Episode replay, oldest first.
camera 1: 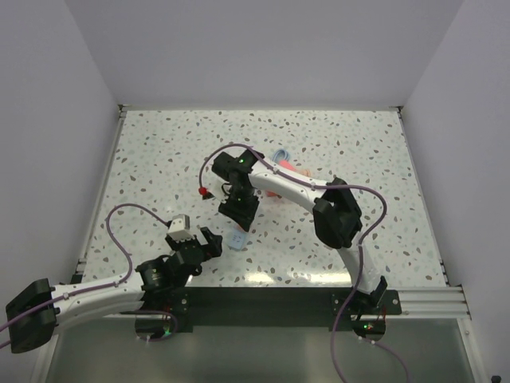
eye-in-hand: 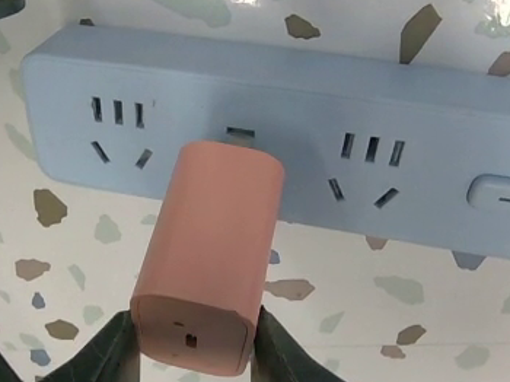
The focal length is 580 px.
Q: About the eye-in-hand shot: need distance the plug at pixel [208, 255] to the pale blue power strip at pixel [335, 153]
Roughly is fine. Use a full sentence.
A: Measured point to point, the plug at pixel [208, 255] and the pale blue power strip at pixel [335, 153] are 0.05 meters apart.
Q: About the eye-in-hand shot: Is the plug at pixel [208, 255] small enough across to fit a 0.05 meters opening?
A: yes
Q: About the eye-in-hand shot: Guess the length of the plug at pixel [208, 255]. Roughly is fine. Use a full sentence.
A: Based on the photo, the length of the plug at pixel [208, 255] is estimated at 0.05 meters.
